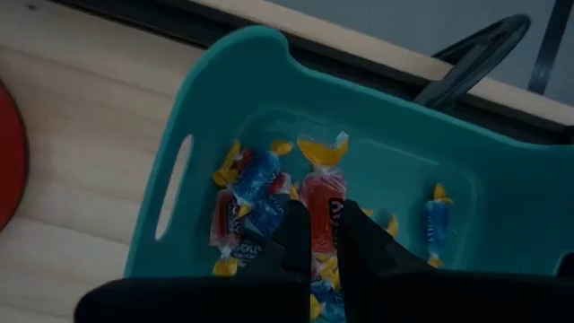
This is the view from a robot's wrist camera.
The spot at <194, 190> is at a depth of 153 mm.
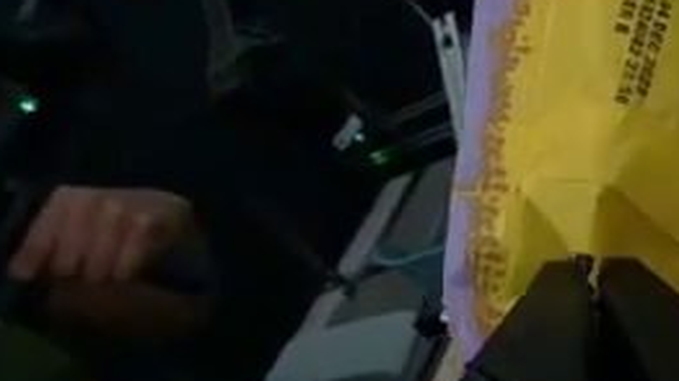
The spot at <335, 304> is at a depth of 2531 mm.
